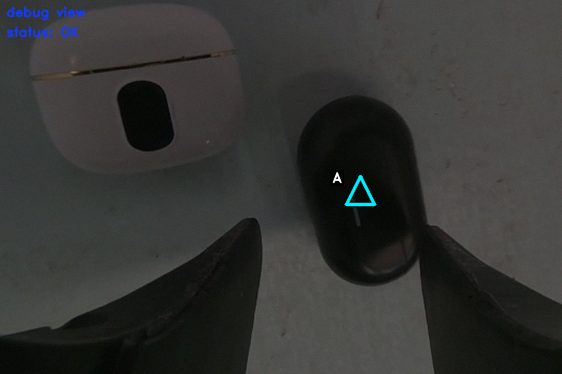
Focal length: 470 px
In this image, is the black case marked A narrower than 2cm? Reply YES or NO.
NO.
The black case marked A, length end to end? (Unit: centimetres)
6.4cm.
